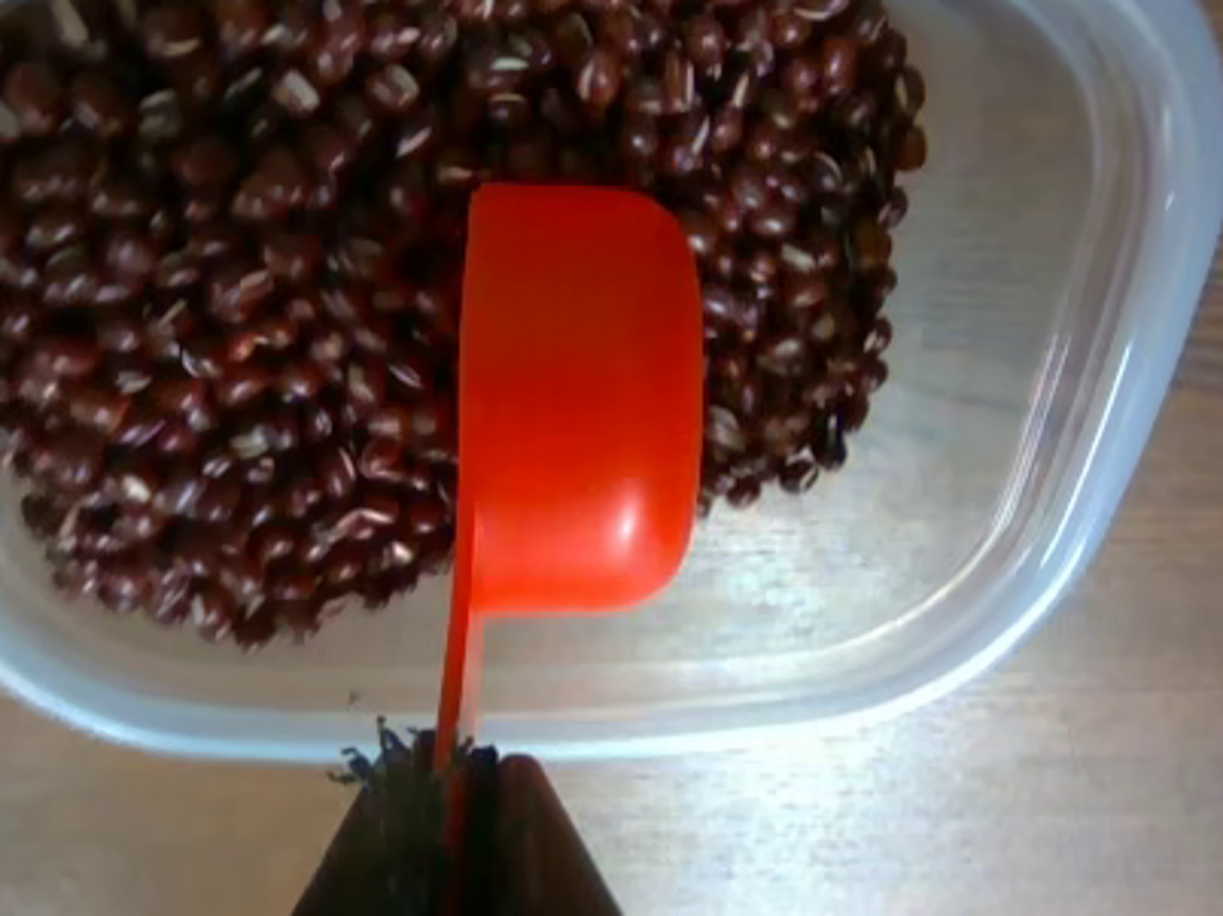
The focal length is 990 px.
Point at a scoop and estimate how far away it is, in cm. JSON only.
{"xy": [582, 278], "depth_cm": 11.2}
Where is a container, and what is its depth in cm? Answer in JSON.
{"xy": [859, 591], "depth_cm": 22.9}
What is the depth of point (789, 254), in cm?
13.7
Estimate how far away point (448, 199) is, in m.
0.125
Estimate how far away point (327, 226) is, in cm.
12.3
